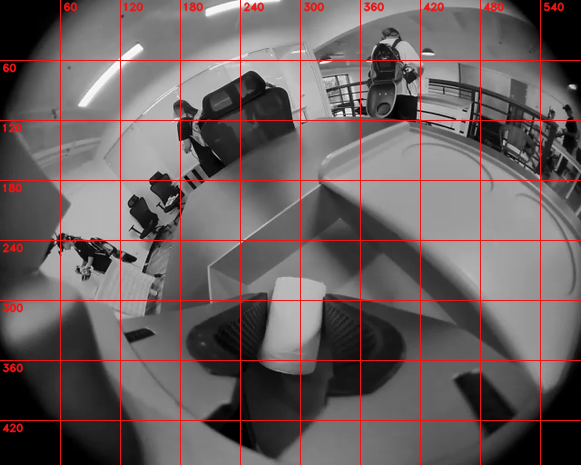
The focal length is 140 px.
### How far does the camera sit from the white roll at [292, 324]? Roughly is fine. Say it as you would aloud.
sixty-nine millimetres

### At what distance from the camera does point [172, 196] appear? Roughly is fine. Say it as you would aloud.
two thousand three hundred seventy-one millimetres

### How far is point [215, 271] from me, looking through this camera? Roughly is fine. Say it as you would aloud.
one hundred fifteen millimetres

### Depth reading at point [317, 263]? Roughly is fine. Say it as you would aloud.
one hundred thirty-five millimetres

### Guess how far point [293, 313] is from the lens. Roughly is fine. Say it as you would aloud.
seventy-two millimetres

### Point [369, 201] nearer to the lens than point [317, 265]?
yes

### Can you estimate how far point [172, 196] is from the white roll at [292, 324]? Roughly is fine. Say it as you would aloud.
three thousand five hundred sixty-one millimetres

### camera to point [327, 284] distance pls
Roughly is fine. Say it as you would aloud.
one hundred nineteen millimetres

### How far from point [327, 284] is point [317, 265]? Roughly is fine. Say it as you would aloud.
twenty-two millimetres

